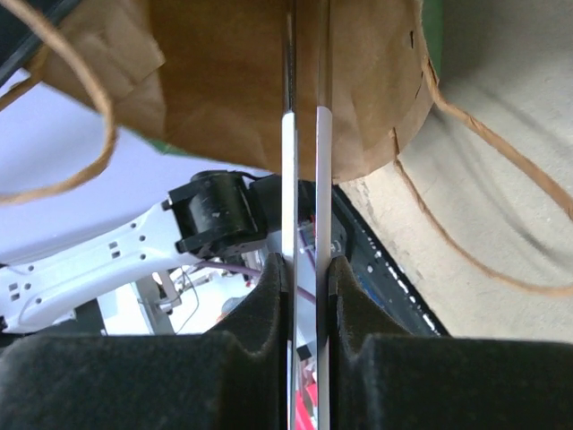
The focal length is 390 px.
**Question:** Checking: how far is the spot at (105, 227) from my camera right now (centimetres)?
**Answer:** 74.4 cm.

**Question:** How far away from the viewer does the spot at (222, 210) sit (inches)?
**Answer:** 15.3 in.

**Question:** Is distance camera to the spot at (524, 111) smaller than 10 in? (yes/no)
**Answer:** Yes.

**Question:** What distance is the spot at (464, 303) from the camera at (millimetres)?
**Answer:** 243 mm.

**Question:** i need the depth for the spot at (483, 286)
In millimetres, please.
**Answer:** 219 mm.

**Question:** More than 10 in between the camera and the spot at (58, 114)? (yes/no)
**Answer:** Yes.

